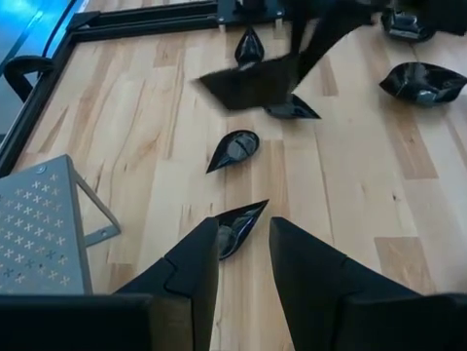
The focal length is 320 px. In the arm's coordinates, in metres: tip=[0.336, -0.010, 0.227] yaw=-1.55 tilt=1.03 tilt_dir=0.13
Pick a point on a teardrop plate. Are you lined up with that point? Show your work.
Teardrop plate: at (238, 229)
Spot straight below the gripper: below the picture
Error right in the picture ≈ -0.026 m
Error up in the picture ≈ 0.119 m
Picture right, in the arm's axes = (cos(yaw), sin(yaw)) = (cos(-1.55), sin(-1.55)) = (0.021, -1.000)
Picture up, in the arm's axes = (-sin(yaw), cos(yaw)) = (1.000, 0.021)
Move = error right · picture right + error up · picture up = -0.026 · (0.021, -1.000) + 0.119 · (1.000, 0.021) = (0.118, 0.028) m
Target = tip + move = (0.336, -0.010) + (0.118, 0.028) = (0.454, 0.018) m
Length of the move = √(0.118² + 0.028²) = 0.121 m
Lined up (within 0.02 m)? 0.121 ≥ 0.02, so no
